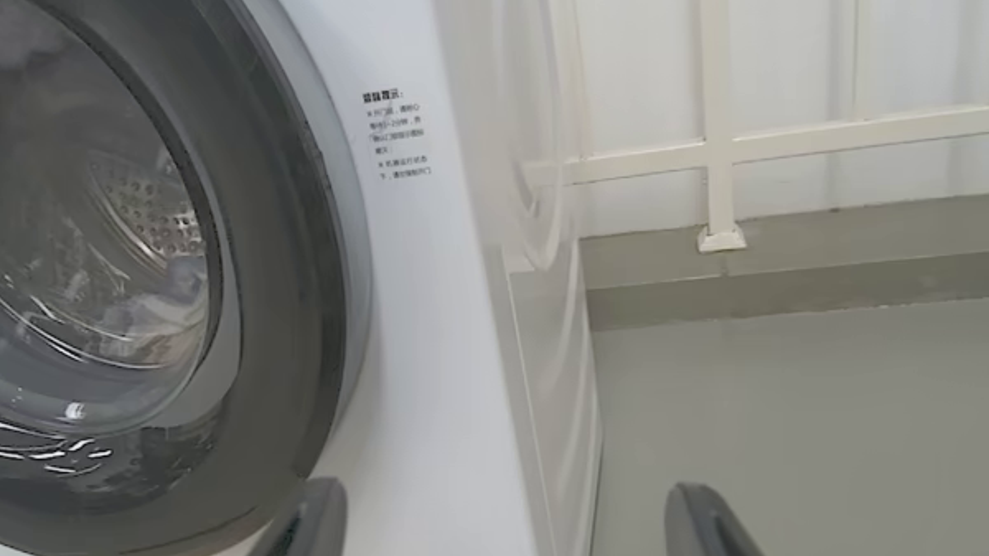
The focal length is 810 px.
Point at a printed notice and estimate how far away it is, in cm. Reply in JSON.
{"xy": [389, 106], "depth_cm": 40.9}
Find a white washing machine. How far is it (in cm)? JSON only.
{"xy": [60, 56], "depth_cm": 46.1}
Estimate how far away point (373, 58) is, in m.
0.400
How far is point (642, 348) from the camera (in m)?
1.160
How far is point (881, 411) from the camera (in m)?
0.927
